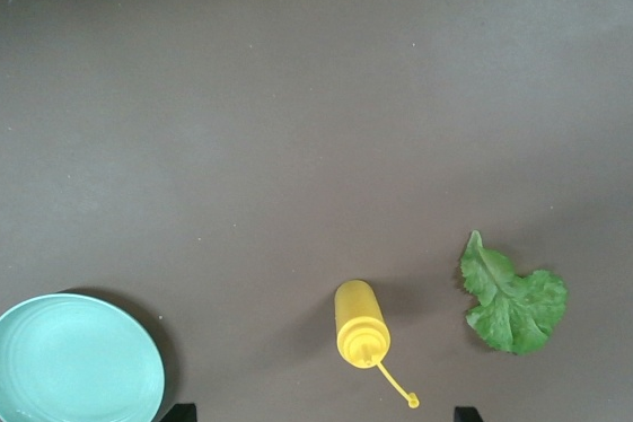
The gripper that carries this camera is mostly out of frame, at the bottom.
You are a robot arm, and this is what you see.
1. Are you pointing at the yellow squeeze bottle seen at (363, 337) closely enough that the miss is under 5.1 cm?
Yes.
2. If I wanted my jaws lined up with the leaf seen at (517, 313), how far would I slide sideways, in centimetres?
21.0 cm to the right.
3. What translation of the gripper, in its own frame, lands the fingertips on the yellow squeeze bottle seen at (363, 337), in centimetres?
1.8 cm to the right, 3.4 cm down, 21.0 cm forward.
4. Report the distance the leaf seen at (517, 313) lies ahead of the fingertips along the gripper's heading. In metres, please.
Approx. 0.368 m.
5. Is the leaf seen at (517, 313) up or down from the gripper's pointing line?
Down.
